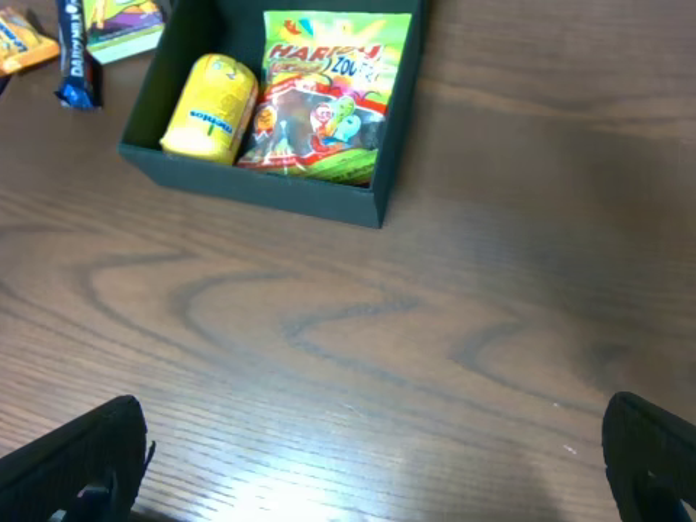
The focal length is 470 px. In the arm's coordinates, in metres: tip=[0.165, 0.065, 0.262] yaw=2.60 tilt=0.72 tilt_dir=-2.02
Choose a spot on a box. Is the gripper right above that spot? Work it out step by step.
Box: at (215, 26)
Spot straight below the gripper: (397, 407)
Offset right in the picture ≈ -0.163 m
Offset up in the picture ≈ 0.336 m
Picture right, in the arm's axes = (cos(yaw), sin(yaw)) = (cos(2.60), sin(2.60)) = (-0.857, 0.516)
Picture up, in the arm's axes = (-sin(yaw), cos(yaw)) = (-0.516, -0.857)
Move = offset right × picture right + offset up × picture up = -0.163 × (-0.857, 0.516) + 0.336 × (-0.516, -0.857) = (-0.034, -0.372) m
New position = tip + move = (0.165, 0.065) + (-0.034, -0.372) = (0.131, -0.307) m
Length of the move = √((-0.034)² + (-0.372)²) = 0.374 m
Lined up (within 0.02 m)? 0.374 ≥ 0.02, so no
